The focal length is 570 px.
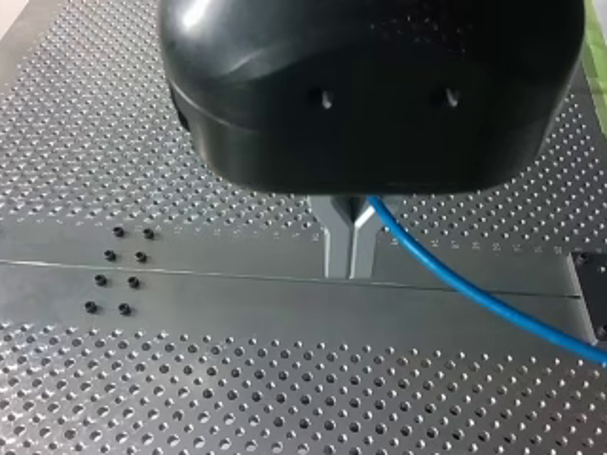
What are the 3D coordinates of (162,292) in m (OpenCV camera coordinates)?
(-0.130, 0.061, 0.531)

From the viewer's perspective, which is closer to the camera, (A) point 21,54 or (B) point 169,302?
(B) point 169,302

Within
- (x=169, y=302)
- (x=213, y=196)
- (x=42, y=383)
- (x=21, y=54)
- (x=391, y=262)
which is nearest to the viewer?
(x=42, y=383)

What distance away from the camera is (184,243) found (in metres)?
0.57

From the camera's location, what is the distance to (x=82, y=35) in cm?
81.8

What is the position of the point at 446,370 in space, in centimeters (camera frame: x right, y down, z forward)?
(12.1, 12.1, 48.2)

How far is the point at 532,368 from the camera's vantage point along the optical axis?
48.4 centimetres

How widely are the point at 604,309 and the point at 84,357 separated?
18.05 inches

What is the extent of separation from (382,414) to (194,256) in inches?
9.13

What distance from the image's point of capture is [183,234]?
578 millimetres

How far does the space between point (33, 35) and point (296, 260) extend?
1.778 ft

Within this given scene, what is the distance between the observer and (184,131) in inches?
26.91

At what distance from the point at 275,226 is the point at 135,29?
1.396ft

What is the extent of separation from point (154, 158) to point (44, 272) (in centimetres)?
17.9

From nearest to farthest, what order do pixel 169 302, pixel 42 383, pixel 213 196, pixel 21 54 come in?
pixel 42 383 → pixel 169 302 → pixel 213 196 → pixel 21 54

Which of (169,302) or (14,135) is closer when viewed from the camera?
(169,302)

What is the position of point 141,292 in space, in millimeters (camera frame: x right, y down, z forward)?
(-150, 60, 531)

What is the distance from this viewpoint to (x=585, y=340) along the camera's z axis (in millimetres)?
504

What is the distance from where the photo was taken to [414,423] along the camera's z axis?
45.1cm

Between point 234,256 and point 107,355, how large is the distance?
14.6cm

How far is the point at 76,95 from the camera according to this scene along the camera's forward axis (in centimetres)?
72.5

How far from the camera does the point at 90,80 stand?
0.75m

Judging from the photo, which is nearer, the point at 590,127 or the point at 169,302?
the point at 169,302
